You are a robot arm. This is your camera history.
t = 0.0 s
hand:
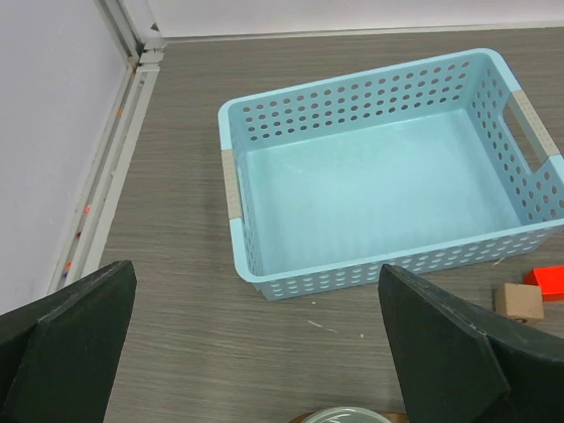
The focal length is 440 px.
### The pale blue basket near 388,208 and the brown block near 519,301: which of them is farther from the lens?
The pale blue basket

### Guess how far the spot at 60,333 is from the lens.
0.093 m

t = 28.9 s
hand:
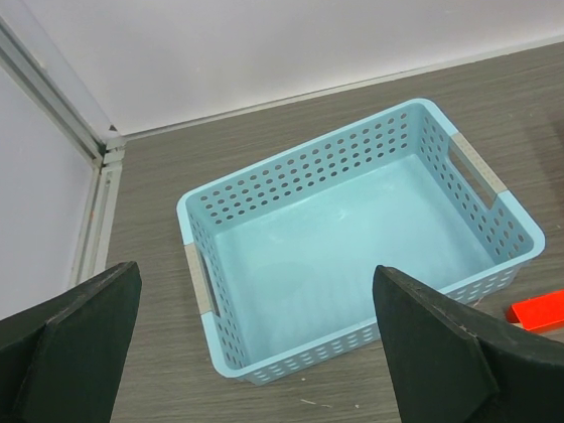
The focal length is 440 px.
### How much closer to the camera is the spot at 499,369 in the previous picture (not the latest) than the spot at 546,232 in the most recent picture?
0.375 m

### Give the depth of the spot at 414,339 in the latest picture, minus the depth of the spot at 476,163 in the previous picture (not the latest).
-0.376 m

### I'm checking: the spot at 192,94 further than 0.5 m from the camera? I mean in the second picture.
Yep

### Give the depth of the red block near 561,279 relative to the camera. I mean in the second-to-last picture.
0.394 m

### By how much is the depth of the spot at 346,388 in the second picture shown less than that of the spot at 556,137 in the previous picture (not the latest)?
0.087 m

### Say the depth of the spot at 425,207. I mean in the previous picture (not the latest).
0.467 m

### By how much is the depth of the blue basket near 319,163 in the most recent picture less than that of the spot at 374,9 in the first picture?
0.110 m

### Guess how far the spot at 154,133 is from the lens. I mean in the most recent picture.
0.673 m

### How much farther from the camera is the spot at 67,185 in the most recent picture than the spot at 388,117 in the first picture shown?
0.118 m

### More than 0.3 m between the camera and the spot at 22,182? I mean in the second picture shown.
Yep

